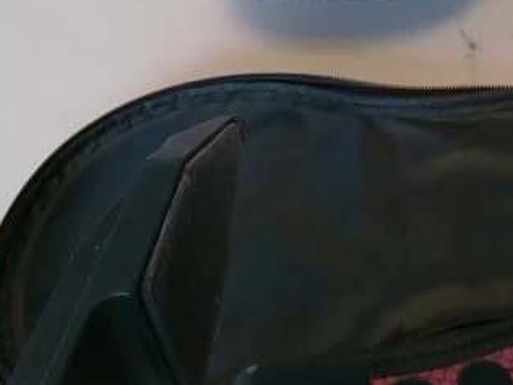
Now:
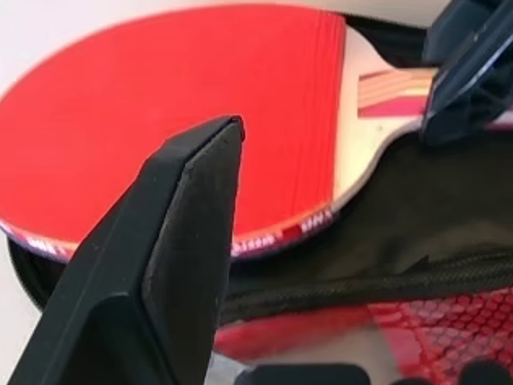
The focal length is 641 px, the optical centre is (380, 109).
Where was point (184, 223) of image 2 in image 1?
on the gripper
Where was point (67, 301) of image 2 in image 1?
on the gripper
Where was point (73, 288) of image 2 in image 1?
on the gripper
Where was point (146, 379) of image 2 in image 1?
on the gripper
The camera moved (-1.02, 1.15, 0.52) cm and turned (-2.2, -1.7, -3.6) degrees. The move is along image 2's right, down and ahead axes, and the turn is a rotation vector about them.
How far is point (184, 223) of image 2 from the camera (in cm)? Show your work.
Same point in image 1: it moves with the camera, so can't triangulate
Depth ≈ 9.6 cm
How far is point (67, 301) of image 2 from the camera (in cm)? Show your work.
Same point in image 1: it moves with the camera, so can't triangulate
Depth ≈ 7.8 cm
